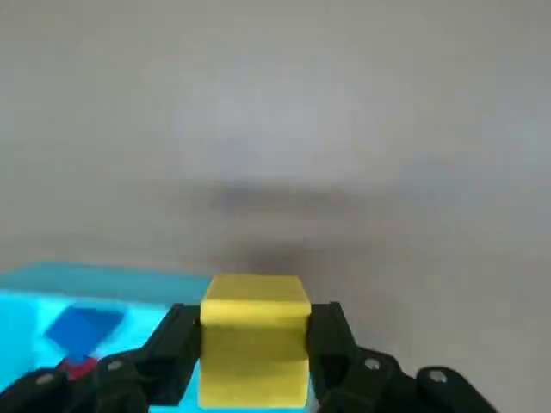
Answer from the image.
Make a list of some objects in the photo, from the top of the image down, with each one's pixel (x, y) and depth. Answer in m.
1. cyan box: [33, 297], 0.286 m
2. blue block: [79, 331], 0.335 m

